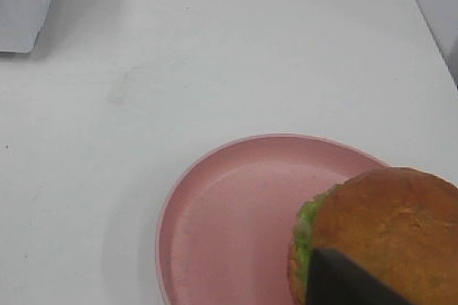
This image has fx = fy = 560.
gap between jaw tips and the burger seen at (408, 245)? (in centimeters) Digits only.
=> 20.1
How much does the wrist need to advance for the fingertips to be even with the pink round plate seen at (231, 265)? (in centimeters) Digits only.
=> 23.0
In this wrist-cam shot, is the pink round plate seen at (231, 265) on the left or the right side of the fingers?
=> right
